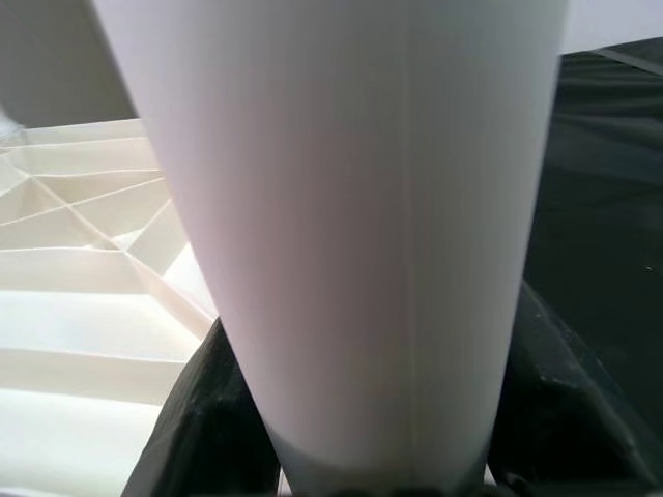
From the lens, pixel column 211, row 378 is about 6.1 cm away.
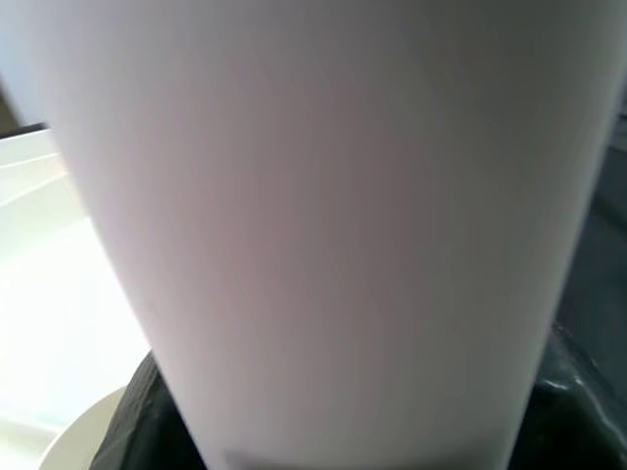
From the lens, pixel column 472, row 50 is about 3.7 cm away.
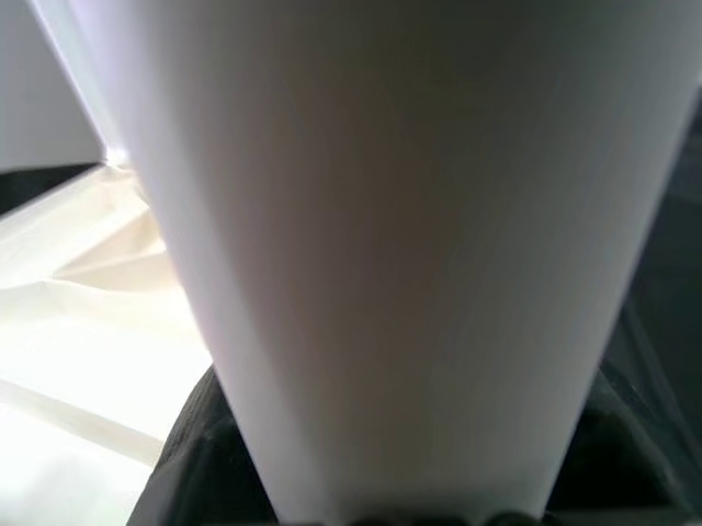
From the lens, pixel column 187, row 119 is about 4.2 cm away.
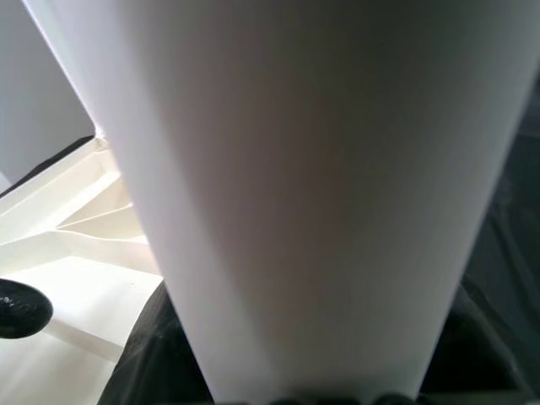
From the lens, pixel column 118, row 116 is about 4.9 cm away.
